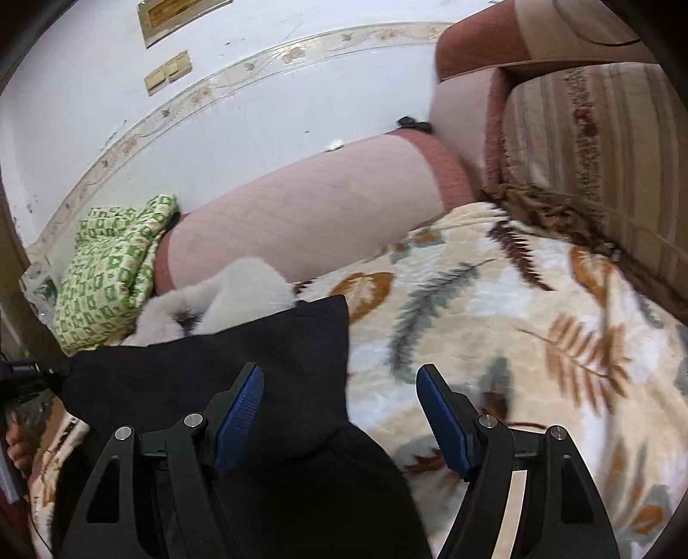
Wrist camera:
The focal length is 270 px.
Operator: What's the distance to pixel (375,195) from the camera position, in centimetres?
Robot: 50.3
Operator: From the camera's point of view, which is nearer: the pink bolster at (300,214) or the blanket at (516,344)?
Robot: blanket
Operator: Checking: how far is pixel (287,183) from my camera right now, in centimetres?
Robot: 53.2
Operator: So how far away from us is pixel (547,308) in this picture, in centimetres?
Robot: 25.1
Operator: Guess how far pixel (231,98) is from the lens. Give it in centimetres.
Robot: 56.8
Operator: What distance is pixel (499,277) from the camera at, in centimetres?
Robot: 32.7
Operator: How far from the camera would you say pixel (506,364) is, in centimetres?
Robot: 20.7
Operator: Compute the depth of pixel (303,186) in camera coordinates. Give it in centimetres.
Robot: 51.9
